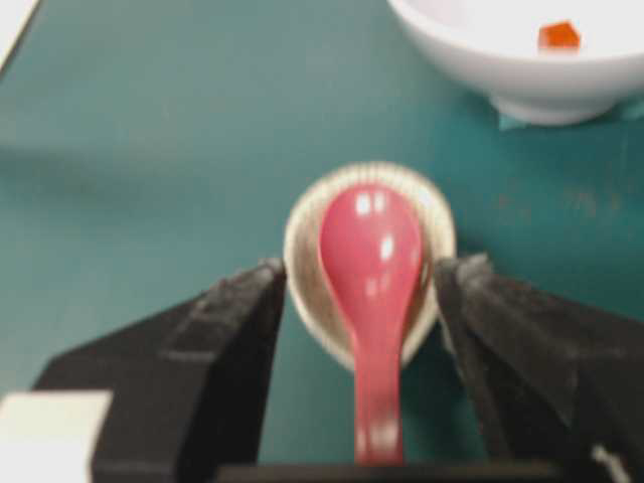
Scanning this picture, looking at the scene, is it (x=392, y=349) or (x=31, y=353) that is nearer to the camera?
(x=392, y=349)

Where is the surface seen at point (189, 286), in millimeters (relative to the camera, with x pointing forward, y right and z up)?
(267, -52, -14)

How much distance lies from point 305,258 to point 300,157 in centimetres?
8.2

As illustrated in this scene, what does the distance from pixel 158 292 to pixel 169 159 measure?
8.1 centimetres

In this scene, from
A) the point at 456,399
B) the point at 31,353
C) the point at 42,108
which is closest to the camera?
the point at 456,399

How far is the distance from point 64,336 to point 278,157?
12.3 cm

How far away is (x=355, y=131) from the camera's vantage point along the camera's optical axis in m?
0.31

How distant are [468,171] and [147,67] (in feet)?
0.65

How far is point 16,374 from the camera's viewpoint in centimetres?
25.2

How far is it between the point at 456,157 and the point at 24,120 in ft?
0.77

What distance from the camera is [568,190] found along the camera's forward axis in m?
0.27

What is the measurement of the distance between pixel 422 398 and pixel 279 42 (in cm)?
22.9

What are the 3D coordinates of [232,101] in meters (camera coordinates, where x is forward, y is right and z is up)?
(0.341, -0.044, 0.078)

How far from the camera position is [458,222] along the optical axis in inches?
10.50

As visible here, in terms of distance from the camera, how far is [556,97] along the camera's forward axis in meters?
0.23

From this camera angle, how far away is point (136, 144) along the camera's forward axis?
33.0 cm

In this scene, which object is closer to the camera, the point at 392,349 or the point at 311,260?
the point at 392,349

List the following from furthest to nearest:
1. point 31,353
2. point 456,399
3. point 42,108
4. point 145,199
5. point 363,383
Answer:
point 42,108 > point 145,199 > point 31,353 > point 456,399 > point 363,383

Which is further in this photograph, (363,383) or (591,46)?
(591,46)

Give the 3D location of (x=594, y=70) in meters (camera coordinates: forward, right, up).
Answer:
(0.215, 0.091, 0.059)

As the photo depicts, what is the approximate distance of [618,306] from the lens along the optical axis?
0.23 m

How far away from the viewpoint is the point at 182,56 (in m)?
0.37

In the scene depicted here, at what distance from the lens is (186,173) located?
31.0 cm
